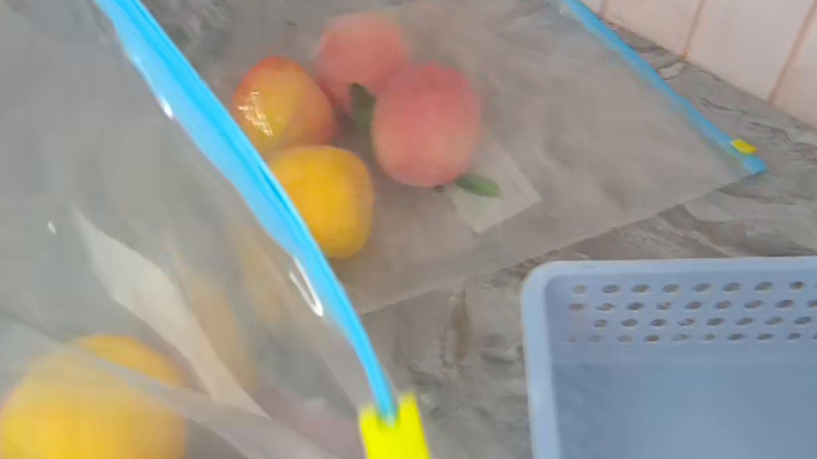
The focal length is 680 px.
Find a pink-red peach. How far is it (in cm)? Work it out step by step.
Position in the image: (426, 125)
Edges: (425, 64), (425, 186)
Size in the image = 186 - 64 = 122 px
Physical size: about 7.6 cm
Distance from the camera = focal length * physical size / size in the image = 680 * 7.6 / 122 = 42.4 cm
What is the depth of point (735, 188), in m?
0.449
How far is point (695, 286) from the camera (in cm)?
33.3
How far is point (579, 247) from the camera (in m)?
0.434
